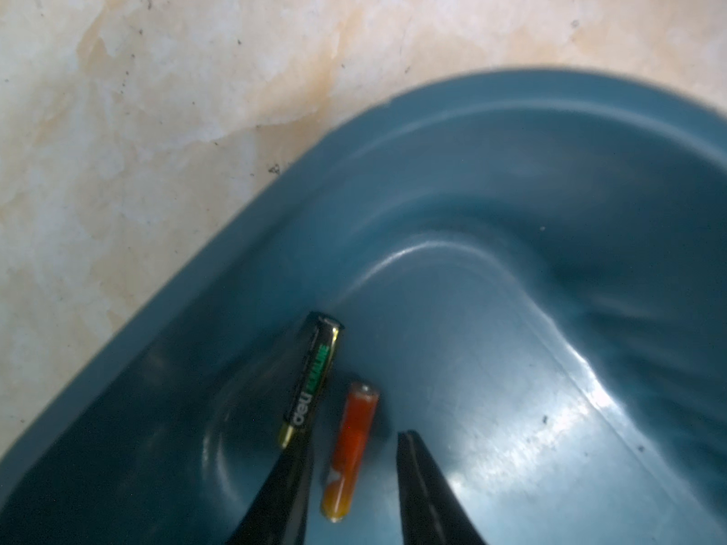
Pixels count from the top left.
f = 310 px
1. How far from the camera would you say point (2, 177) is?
Looks like 5.1 in.
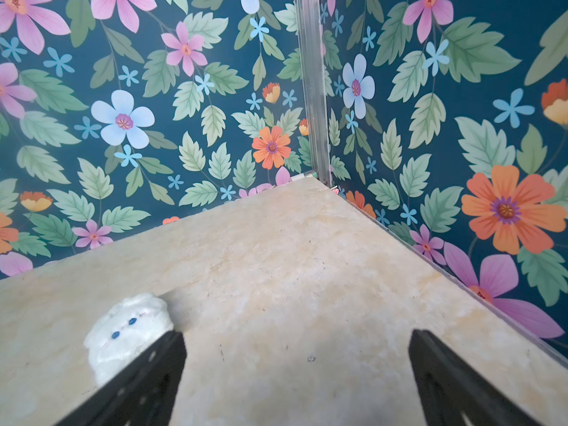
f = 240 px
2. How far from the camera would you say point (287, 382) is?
Looks like 8.1 in.
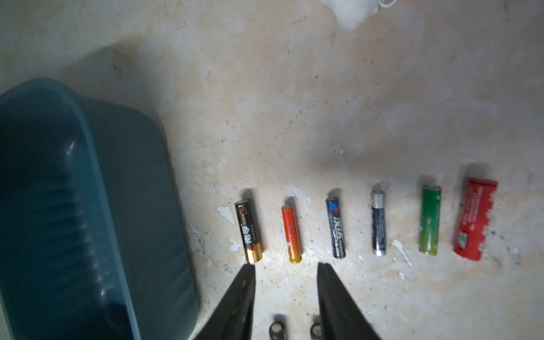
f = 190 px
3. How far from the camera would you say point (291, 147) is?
Looks like 6.1 in.
